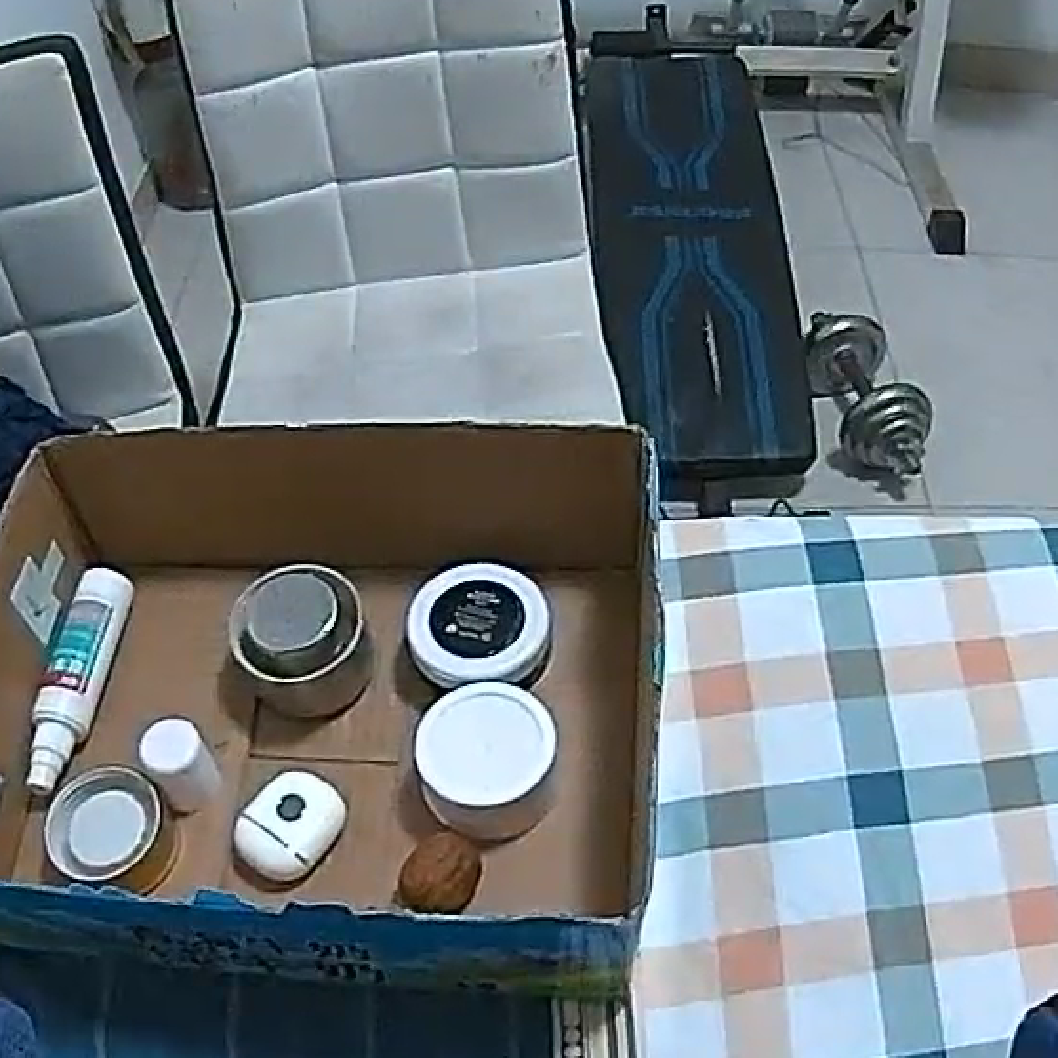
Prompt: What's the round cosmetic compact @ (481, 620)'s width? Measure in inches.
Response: The round cosmetic compact @ (481, 620): about 2.9 in.

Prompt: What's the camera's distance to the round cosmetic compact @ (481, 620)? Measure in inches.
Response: Its depth is about 23.8 in.

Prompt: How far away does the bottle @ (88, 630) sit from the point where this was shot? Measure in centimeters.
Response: About 62.1 cm from the camera.

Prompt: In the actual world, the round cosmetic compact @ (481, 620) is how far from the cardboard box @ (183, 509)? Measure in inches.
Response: About 7.1 in apart.

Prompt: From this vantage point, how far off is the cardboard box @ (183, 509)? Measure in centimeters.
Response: Maybe 63.4 cm.

